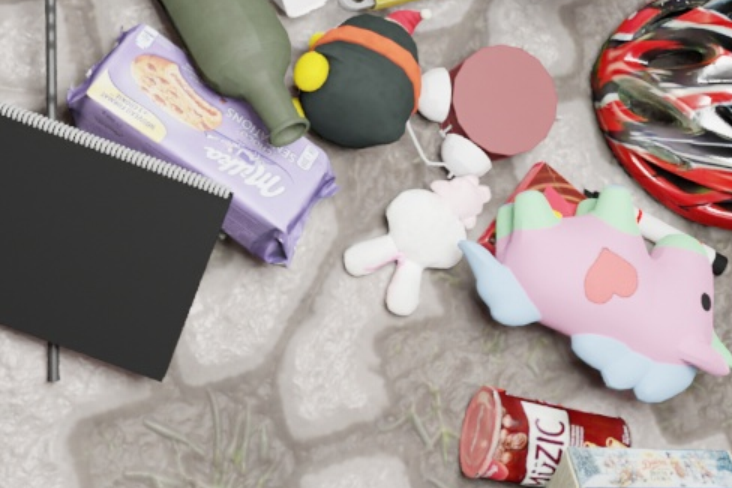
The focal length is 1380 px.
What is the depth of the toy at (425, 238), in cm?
110.2
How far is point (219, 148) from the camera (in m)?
1.001
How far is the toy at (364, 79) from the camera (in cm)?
108.5
